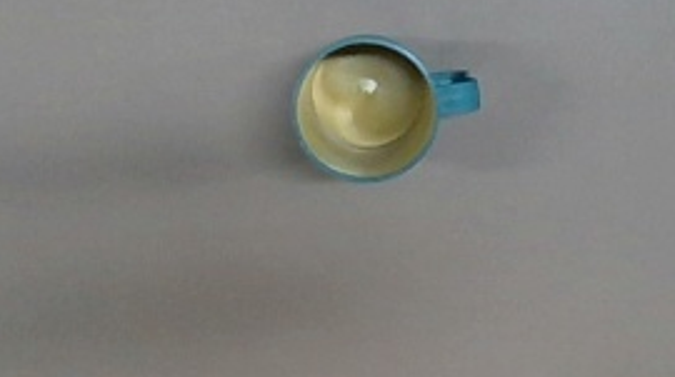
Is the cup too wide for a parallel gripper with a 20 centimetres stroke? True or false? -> False.
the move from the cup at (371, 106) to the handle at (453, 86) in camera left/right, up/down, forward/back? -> Right 5.1 centimetres / up 1.1 centimetres / back 2.0 centimetres.
